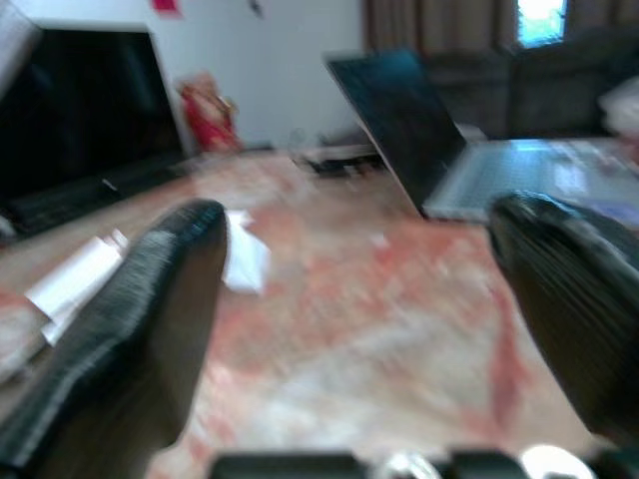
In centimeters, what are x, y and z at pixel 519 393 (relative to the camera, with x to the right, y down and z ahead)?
(12.6, 9.9, 24.8)

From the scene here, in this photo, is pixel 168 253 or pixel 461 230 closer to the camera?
pixel 168 253

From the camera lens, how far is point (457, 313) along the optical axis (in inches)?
12.89

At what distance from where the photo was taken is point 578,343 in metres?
0.071

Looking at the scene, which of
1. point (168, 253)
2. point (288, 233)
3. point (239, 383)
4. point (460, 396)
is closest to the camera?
point (168, 253)

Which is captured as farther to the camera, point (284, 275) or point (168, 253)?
point (284, 275)

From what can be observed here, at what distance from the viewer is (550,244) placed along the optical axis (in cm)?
7.5

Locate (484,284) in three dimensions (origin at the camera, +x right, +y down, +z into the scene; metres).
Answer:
(0.151, 0.046, 0.361)

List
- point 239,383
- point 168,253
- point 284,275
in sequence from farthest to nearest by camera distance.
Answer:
point 284,275 > point 239,383 > point 168,253

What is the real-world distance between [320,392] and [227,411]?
0.063 meters

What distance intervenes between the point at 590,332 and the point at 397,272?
33.6 centimetres

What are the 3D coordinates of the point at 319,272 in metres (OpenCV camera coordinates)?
(0.004, 0.041, 0.424)

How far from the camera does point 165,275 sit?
0.212ft

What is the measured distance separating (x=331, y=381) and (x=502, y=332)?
0.434 ft

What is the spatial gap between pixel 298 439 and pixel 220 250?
0.189 metres

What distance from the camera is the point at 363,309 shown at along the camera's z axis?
0.351 metres

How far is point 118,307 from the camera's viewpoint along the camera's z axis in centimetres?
6.1

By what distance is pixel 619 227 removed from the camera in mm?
70

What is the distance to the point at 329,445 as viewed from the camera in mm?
233

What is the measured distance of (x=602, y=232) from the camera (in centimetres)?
6.8

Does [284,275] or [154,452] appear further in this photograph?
[284,275]

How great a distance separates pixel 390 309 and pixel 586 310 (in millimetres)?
284

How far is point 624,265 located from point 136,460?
0.084 meters
